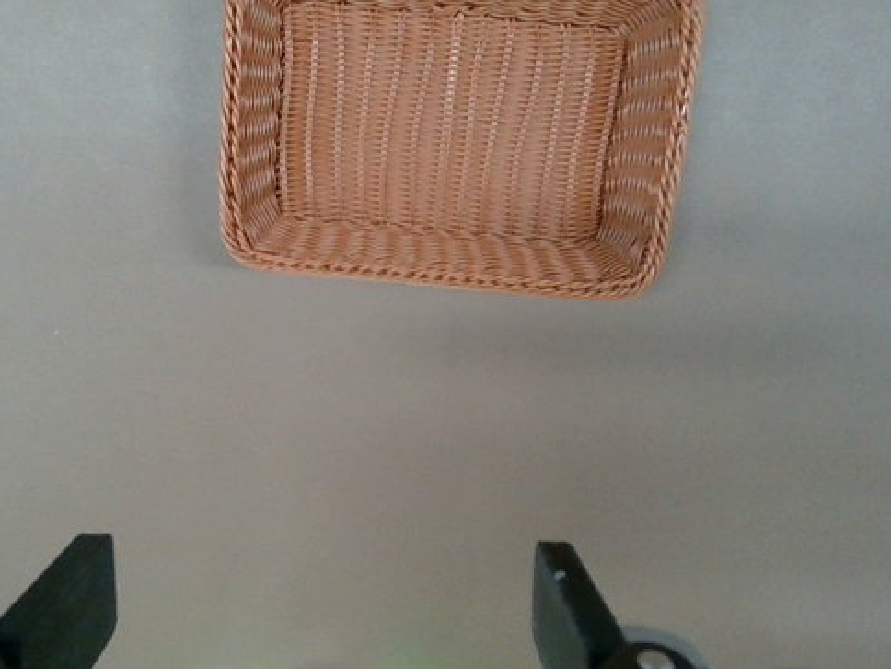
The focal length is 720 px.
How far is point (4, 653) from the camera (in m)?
0.112
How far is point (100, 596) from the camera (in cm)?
14.4
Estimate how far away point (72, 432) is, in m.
0.650
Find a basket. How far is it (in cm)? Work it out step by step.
Location: (451, 113)
Endpoints: (223, 93), (685, 135)
Span in pixels = √((685 - 223)² + (135 - 93)²) = 464 px
Real span ≈ 34.3 cm
Distance from the camera = focal length · real span / span in pixels = 720 · 34.3 / 464 = 53.2 cm
